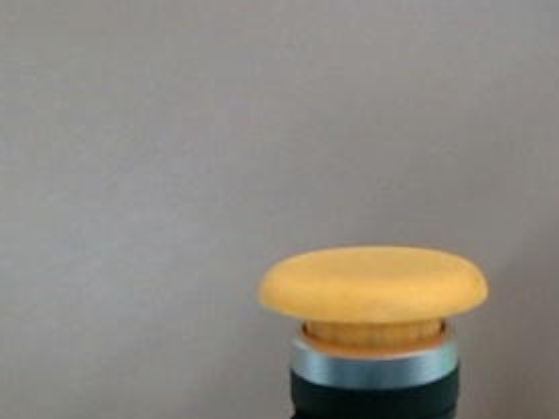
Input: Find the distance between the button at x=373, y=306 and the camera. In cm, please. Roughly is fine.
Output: Roughly 13 centimetres from the viewpoint.
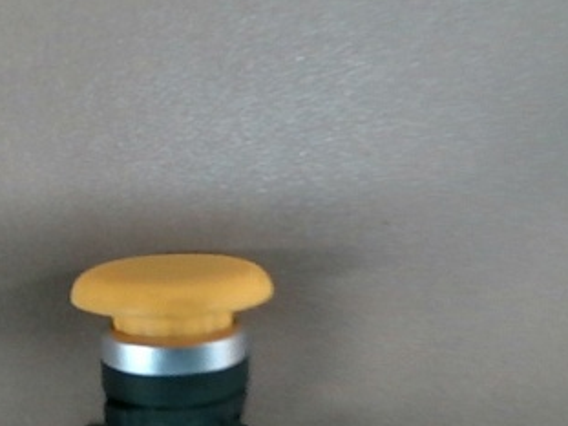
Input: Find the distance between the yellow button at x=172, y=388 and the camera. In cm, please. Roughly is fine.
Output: Roughly 14 centimetres from the viewpoint.
